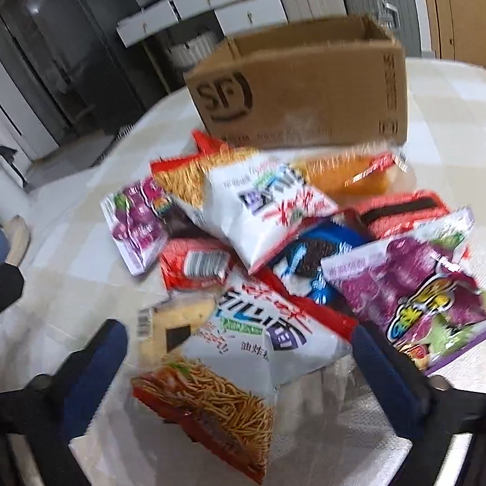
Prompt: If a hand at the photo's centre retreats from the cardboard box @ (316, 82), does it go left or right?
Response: Left

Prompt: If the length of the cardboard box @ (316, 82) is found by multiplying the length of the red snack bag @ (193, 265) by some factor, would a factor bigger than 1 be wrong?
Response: No

